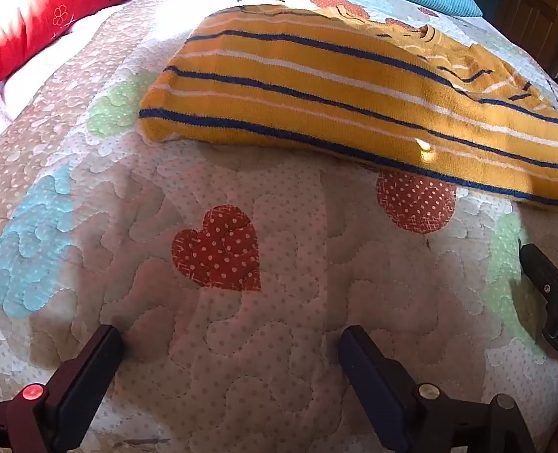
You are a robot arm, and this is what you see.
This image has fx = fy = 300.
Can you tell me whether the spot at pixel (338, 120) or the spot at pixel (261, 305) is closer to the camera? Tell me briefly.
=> The spot at pixel (261, 305) is closer to the camera.
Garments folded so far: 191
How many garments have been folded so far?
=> 191 garments
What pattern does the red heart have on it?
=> The red heart is covered in small, pale dots.
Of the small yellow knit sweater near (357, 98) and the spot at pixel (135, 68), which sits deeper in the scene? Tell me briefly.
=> It would be the spot at pixel (135, 68).
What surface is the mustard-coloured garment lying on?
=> A quilted bedspread
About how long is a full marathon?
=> About 42.2 kilometres
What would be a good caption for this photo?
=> A robot gripper reaches over a bed where a piece of clothing is laid out.
